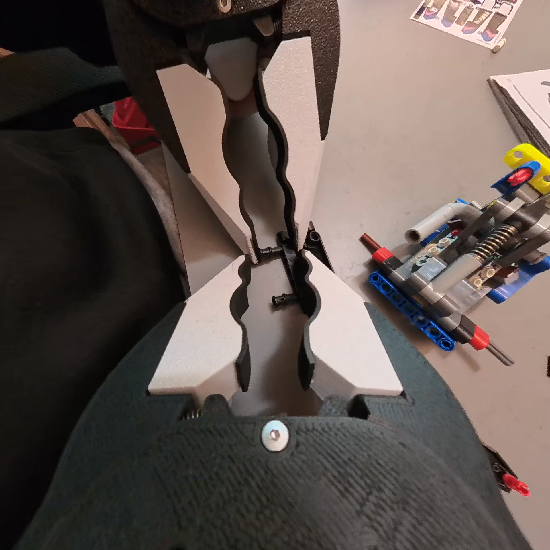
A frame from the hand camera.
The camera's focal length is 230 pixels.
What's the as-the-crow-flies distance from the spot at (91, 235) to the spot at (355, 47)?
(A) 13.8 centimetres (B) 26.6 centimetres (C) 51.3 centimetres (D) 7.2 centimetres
B
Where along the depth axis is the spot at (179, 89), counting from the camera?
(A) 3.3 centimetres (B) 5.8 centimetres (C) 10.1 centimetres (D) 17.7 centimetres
C
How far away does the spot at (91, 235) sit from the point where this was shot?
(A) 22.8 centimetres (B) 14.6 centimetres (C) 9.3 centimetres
B
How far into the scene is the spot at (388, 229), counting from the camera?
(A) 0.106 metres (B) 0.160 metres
B
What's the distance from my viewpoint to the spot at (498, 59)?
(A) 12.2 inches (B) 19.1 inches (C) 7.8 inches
C
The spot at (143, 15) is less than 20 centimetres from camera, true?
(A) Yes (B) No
A
